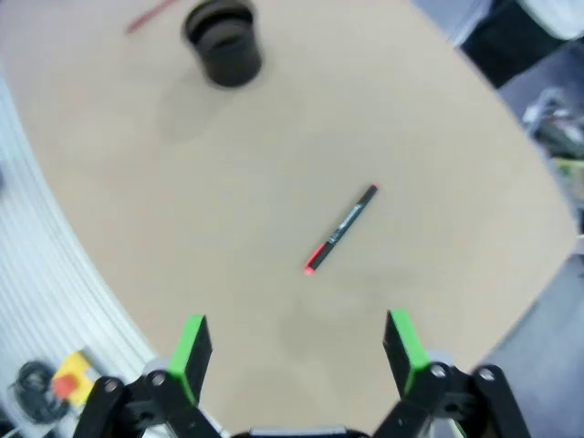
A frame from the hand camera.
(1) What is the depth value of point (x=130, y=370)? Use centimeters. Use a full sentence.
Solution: The distance from the camera to point (x=130, y=370) is 53.0 cm.
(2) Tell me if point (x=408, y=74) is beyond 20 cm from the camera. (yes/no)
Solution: yes
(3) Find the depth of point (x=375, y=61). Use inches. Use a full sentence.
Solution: In this image, the depth of point (x=375, y=61) is roughly 15.8 in.
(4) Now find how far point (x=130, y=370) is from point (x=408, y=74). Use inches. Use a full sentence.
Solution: In the real scene, point (x=408, y=74) and point (x=130, y=370) are separated by 26.6 in, point to point.
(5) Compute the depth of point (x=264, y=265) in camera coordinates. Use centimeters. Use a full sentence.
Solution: Point (x=264, y=265) sits 39.9 cm from the camera.
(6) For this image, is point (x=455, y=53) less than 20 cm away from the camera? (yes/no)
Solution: no
